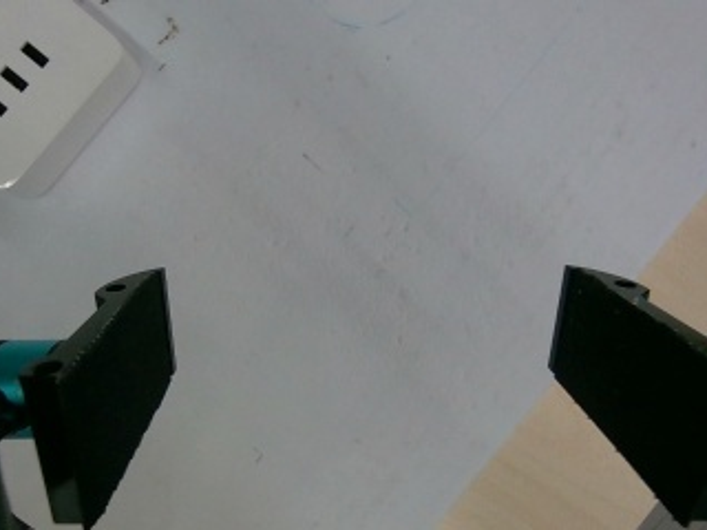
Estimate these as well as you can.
Next, the distance between the spot at (449,389) and the spot at (235,124). (Unit: cm) Number only. 18.2
Depth difference? the spot at (681,184) vs. the spot at (34,279). (Unit: cm) Number only. 6.0
Give me the depth of the spot at (449,389). (Unit: cm) Number only. 26.7
Check whether the distance from the camera to the spot at (235,124) is below 50 cm. yes
Tell me if the spot at (169,49) is nearer to the camera than 30 cm. yes
Tell me the distance from the viewpoint to the spot at (237,224). (Unit: cm) Number only. 24.4
